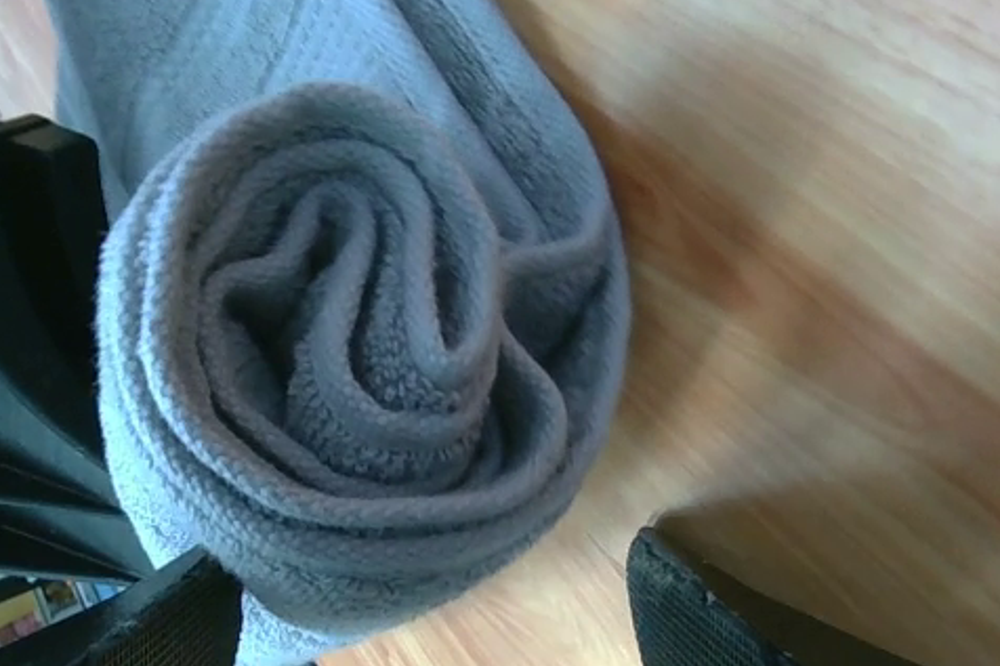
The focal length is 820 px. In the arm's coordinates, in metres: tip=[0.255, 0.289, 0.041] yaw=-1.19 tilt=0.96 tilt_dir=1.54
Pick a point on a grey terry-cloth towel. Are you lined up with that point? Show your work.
Grey terry-cloth towel: pixel (366, 305)
Where the gripper would land if it went straight down: (560, 498)
Error right in the image: about 0.001 m
Error up in the image: about 0.051 m
Image right, in the arm's axes = (cos(yaw), sin(yaw)) = (cos(-1.19), sin(-1.19)) = (0.372, -0.928)
Image up, in the arm's axes = (-sin(yaw), cos(yaw)) = (0.928, 0.372)
Move = error right * image right + error up * image up = 0.001 * (0.372, -0.928) + 0.051 * (0.928, 0.372) = (0.048, 0.018) m
Goal = tip + move = (0.255, 0.289) + (0.048, 0.018) = (0.303, 0.307) m
Distance to move = sqrt(0.048^2 + 0.018^2) = 0.051 m
Lined up (within 0.02 m)? 0.051 >= 0.02, so no
